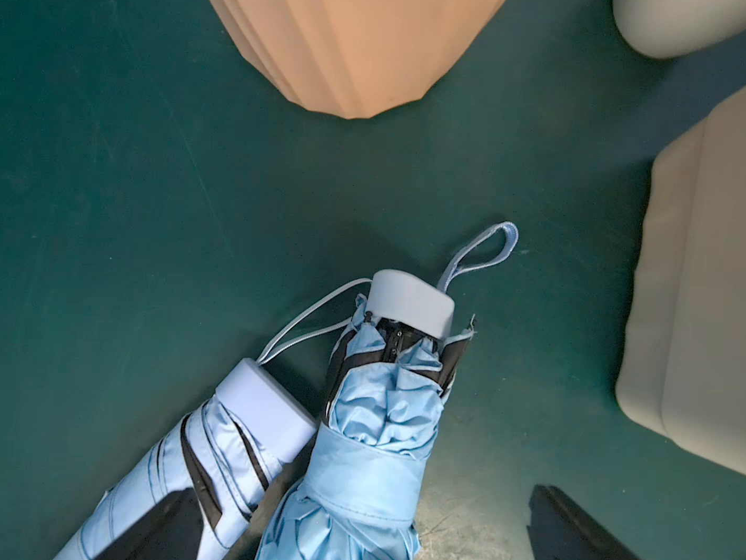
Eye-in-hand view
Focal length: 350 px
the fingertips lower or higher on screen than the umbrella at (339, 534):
higher
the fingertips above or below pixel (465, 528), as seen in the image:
above
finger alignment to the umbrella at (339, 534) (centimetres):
left 1.0 and down 6.5
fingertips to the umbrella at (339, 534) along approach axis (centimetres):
2.8
